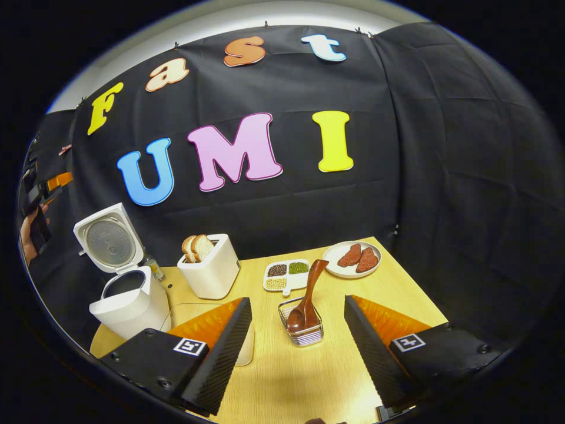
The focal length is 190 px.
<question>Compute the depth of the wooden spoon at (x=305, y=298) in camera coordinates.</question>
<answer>roughly 342 millimetres</answer>
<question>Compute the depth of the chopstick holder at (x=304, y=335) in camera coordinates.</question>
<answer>roughly 293 millimetres</answer>
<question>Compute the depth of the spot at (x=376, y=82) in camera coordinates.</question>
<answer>roughly 637 millimetres</answer>
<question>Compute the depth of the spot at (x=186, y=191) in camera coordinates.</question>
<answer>roughly 753 millimetres</answer>
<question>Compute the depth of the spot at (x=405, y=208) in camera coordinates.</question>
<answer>roughly 804 millimetres</answer>
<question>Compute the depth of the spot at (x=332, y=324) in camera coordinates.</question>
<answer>roughly 362 millimetres</answer>
